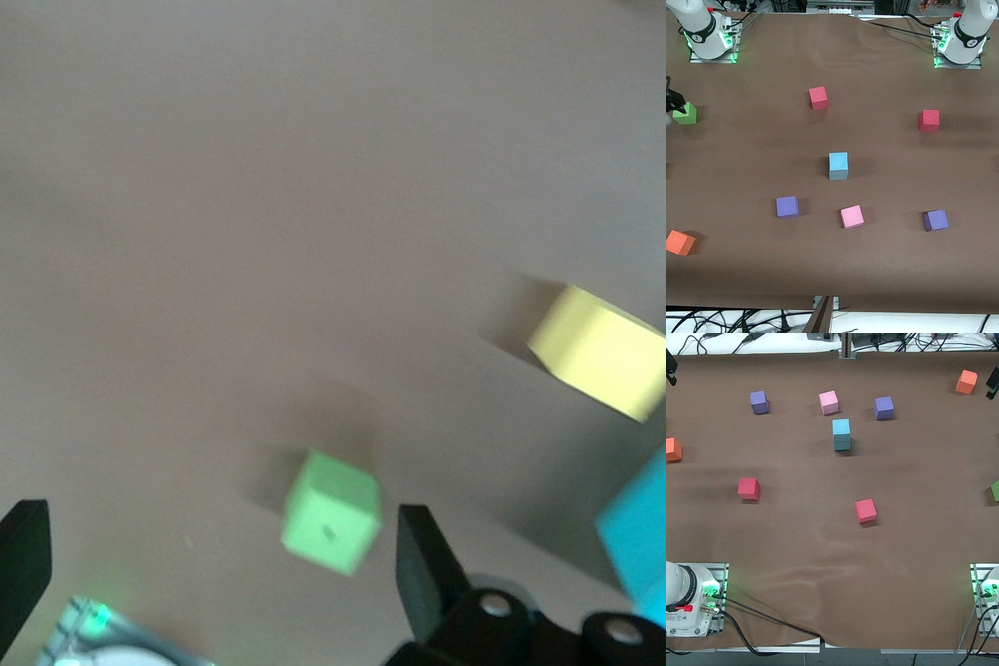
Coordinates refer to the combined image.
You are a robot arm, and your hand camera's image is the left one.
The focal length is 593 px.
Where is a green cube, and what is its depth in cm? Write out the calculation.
Position in the image: (329, 509)
Endpoints: (312, 561), (353, 466)
Apparent size = √((353 - 312)² + (561 - 466)²) = 103 px
Actual size ≈ 8.6 cm
Distance from the camera = focal length × actual size / apparent size = 593 × 8.6 / 103 = 49.5 cm
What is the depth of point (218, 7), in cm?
43.1
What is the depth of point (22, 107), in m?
0.47
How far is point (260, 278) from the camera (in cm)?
48.8
